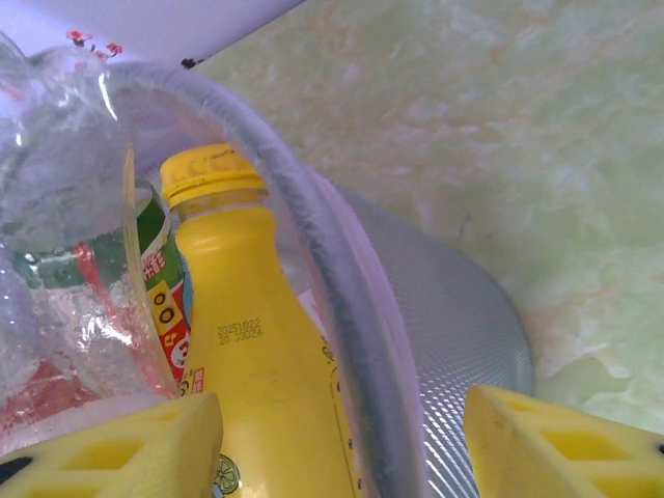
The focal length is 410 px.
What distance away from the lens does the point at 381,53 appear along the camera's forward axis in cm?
40.8

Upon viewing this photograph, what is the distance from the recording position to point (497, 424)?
0.245 ft

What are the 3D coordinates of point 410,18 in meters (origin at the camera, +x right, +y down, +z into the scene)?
(0.074, -0.228, 0.394)

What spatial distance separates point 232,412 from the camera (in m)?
0.139

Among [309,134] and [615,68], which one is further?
[309,134]

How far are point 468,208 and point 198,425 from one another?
0.304 metres

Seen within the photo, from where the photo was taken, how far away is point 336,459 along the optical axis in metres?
0.141

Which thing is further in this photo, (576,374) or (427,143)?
(427,143)

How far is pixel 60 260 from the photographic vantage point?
0.167 metres

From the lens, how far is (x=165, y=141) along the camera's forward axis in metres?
0.159

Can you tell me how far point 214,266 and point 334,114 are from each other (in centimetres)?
31.9

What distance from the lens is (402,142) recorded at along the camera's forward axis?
15.10 inches

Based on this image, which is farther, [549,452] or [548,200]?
[548,200]

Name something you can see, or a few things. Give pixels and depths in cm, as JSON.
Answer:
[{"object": "green-labelled bottle", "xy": [156, 259], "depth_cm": 17.5}, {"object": "yellow bottle", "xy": [249, 354], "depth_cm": 14.5}]

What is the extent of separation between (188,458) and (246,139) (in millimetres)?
67

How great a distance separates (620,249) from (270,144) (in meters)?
0.285

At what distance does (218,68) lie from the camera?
1.834 feet

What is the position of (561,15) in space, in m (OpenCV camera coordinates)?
(0.179, -0.186, 0.316)
